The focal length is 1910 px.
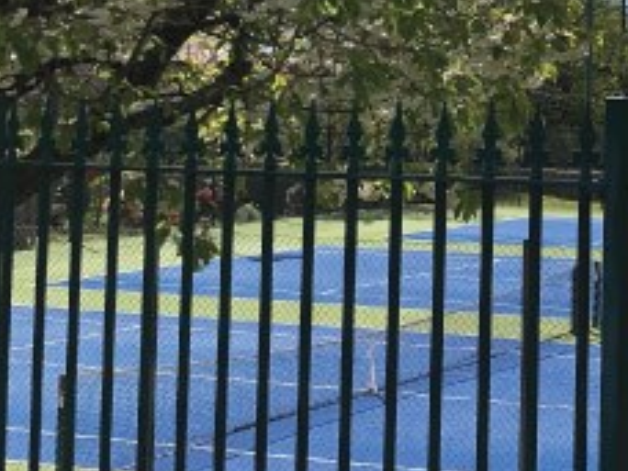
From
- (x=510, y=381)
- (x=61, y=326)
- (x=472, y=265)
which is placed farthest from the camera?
(x=472, y=265)

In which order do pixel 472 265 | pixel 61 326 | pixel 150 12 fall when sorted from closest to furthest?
pixel 150 12, pixel 61 326, pixel 472 265

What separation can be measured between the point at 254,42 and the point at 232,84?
211 mm

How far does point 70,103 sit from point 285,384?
18.0 meters

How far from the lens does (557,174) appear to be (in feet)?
15.0

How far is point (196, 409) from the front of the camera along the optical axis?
25.3 meters

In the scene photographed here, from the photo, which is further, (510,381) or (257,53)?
(510,381)

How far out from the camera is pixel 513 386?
87.5 ft

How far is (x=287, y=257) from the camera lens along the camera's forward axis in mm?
43673

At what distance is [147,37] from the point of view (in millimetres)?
8459

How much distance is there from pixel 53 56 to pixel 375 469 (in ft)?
38.3

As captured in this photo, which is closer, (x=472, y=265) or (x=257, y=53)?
(x=257, y=53)

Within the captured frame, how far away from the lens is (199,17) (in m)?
8.76

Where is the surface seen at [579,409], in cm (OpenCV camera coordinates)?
(62, 41, 446)

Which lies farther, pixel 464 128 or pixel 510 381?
pixel 510 381

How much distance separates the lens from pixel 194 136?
511 cm

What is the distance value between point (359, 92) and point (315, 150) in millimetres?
3538

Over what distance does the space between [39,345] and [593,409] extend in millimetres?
19848

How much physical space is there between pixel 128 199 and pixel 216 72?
2127mm

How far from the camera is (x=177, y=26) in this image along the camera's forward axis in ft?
28.7

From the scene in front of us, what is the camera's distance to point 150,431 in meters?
5.56

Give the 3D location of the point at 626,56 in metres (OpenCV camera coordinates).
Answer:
(1.78, -1.03, 10.83)

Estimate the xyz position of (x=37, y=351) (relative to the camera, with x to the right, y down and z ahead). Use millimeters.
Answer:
(-725, 307, 5198)
